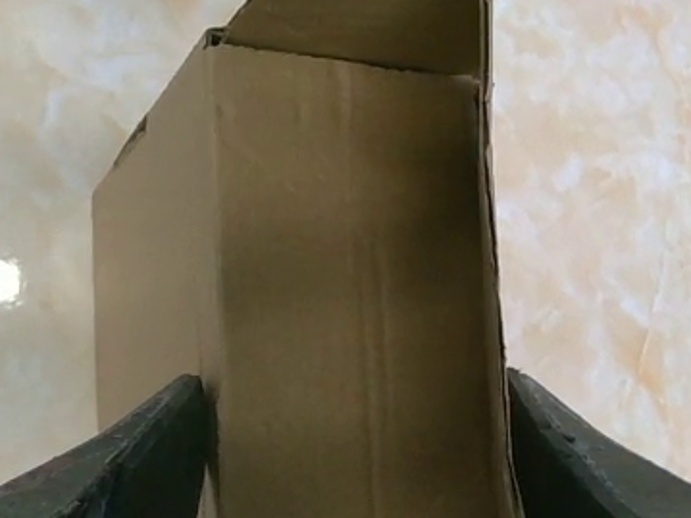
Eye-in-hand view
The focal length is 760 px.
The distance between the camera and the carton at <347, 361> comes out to 13.7 cm.
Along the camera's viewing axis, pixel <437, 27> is 14.7 cm out.
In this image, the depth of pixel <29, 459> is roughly 28.4 cm.
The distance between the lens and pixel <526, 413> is 12.2 cm.
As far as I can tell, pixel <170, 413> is 11.9 cm from the camera.
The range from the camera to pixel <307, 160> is 14.0 cm.
